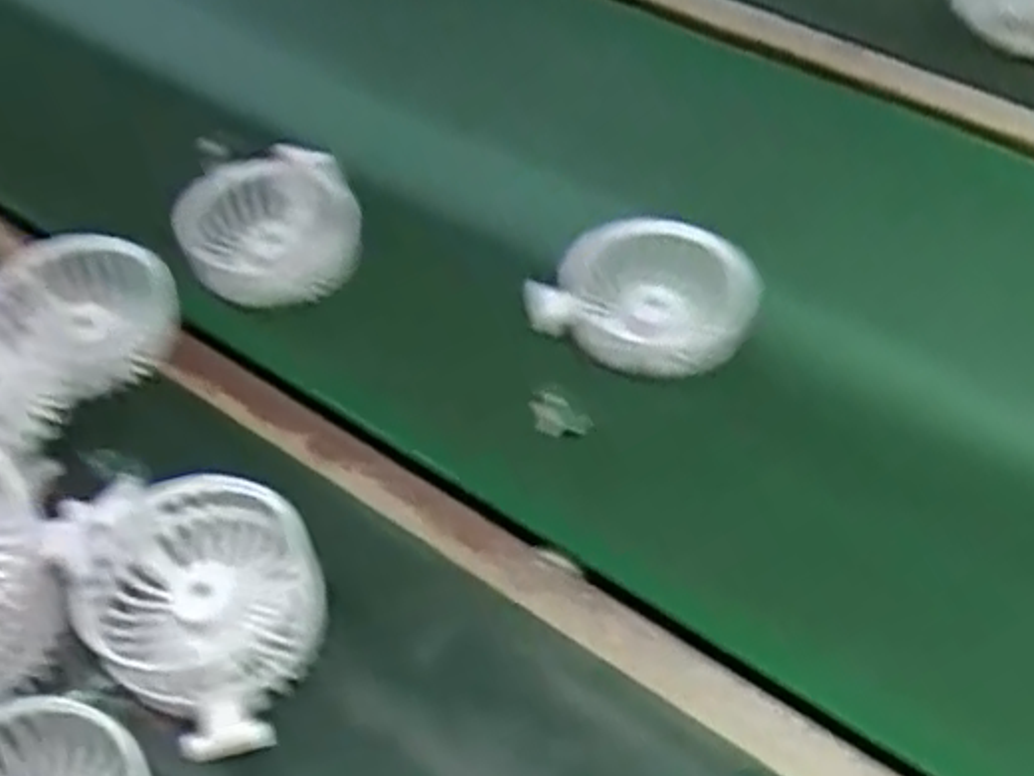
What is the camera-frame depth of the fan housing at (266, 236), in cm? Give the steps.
Edge pixels: (171, 224), (362, 224)
Physical size parallel to the image plane ≈ 10.8 cm
Size in the image = 362 − 171 = 191 px
Focal length ≈ 1110 px
Distance = focal length × physical size / size in the image = 1110 × 10.8 / 191 = 62.8 cm
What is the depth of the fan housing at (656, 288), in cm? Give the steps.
Edge pixels: (522, 294), (762, 294)
Physical size parallel to the image plane ≈ 12.3 cm
Size in the image = 762 − 522 = 240 px
Distance = focal length × physical size / size in the image = 1110 × 12.3 / 240 = 56.9 cm
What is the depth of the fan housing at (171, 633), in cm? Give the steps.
Edge pixels: (200, 472), (200, 761)
Physical size parallel to the image plane ≈ 11.7 cm
Size in the image = 761 − 472 = 289 px
Distance = focal length × physical size / size in the image = 1110 × 11.7 / 289 = 44.9 cm
